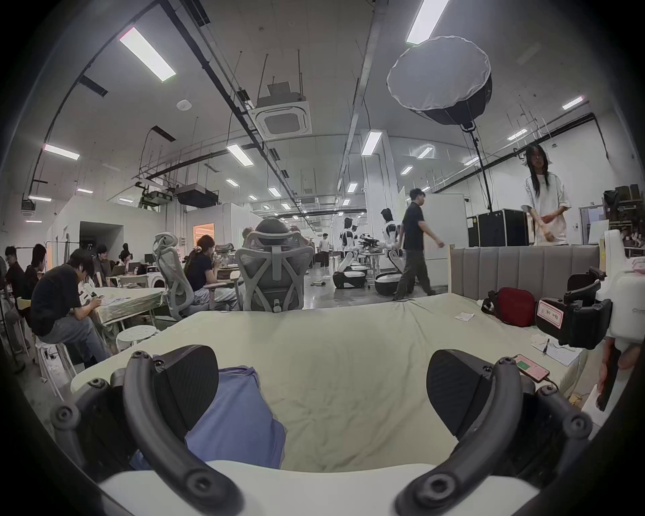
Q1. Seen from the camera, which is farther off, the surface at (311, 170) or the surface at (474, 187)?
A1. The surface at (311, 170) sits farther back.

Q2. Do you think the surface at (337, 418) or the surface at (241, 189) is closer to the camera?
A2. The surface at (337, 418), it seems.

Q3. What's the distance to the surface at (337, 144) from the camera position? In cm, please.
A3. Somewhere near 613 cm.

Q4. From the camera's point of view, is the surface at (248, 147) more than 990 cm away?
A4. Nope

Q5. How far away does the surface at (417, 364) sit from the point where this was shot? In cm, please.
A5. 52 cm or so.

